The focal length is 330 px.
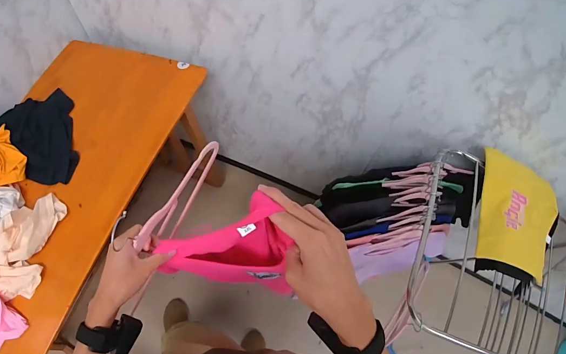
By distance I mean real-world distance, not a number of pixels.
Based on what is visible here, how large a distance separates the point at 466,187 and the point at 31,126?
134.8 centimetres

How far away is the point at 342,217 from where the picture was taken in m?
0.827

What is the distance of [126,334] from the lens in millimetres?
385

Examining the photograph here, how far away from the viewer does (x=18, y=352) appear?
20.99 inches

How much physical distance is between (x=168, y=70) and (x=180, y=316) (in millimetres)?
987

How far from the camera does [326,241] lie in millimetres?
308

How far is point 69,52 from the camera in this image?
3.052ft

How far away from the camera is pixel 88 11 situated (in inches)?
36.05

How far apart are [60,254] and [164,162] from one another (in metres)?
0.758

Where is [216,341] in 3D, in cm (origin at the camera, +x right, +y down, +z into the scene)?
(-13.1, 35.8, 65.5)

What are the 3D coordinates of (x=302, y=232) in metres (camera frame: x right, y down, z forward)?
(0.019, 0.050, 0.307)

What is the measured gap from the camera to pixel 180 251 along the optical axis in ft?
1.420

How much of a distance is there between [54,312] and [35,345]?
0.337ft

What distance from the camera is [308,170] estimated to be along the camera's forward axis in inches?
56.01

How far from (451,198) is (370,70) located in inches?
16.78

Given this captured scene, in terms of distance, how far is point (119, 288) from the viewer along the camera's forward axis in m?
0.360

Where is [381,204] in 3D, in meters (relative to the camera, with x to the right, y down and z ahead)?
(0.250, 0.064, 0.816)

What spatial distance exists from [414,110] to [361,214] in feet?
1.085
